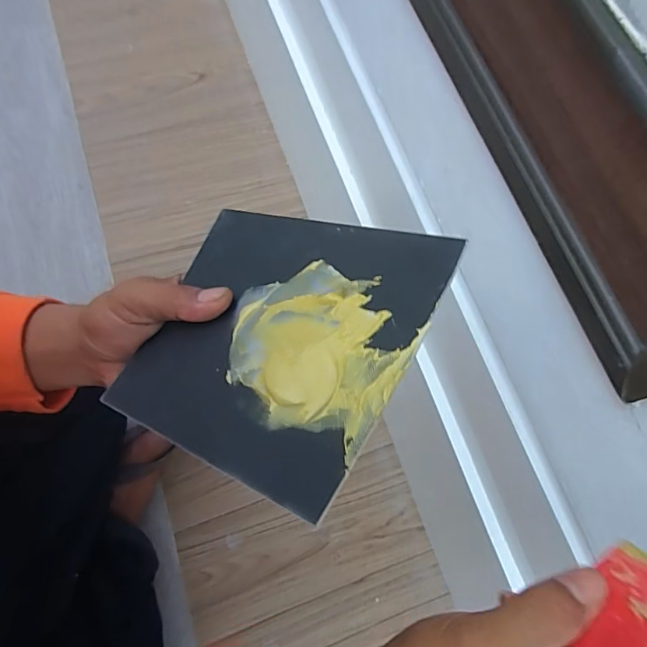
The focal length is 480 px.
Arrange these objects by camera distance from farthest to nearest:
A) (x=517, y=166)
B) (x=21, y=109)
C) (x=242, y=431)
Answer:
(x=21, y=109)
(x=517, y=166)
(x=242, y=431)

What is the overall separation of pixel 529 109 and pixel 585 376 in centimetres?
16.1

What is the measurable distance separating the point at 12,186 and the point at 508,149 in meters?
0.709

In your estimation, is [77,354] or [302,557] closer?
[77,354]

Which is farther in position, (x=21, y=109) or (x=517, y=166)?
(x=21, y=109)

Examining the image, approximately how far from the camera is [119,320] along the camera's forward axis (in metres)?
0.286

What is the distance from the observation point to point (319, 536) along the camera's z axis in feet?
1.921

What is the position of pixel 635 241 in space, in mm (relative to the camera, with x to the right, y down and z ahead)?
(153, -39, 249)

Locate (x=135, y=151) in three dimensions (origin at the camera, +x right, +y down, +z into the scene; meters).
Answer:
(-0.294, -0.264, 0.747)

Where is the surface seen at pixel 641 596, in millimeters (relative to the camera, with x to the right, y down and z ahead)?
(136, 117, 206)

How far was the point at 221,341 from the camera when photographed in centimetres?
27.5

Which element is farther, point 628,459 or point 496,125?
point 496,125

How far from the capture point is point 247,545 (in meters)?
0.566

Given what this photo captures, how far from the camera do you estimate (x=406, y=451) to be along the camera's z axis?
633mm

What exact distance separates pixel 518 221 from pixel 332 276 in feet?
0.448

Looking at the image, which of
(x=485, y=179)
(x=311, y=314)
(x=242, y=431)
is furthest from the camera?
(x=485, y=179)

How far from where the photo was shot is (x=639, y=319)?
257 mm

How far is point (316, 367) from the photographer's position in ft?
0.782

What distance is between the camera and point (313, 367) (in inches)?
9.41

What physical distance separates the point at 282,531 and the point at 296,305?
41.1 centimetres

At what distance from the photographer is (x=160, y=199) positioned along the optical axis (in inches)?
29.52

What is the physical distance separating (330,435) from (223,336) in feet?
0.313

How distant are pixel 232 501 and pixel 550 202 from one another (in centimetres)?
48.0
